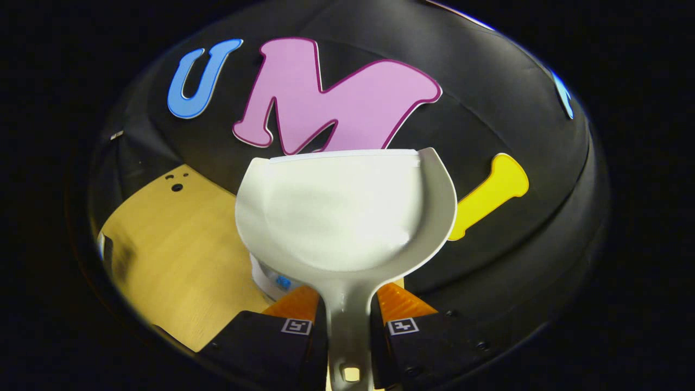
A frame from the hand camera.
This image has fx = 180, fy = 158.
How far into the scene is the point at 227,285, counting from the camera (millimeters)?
Roughly 316mm.
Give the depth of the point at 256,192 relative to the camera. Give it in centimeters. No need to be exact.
It's roughly 17cm from the lens.
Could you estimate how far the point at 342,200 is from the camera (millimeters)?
170mm from the camera.
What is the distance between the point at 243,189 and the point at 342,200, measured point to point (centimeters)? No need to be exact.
Straight line: 10cm.
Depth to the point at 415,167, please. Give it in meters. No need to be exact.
About 0.17m.
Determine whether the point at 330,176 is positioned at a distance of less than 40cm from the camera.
yes
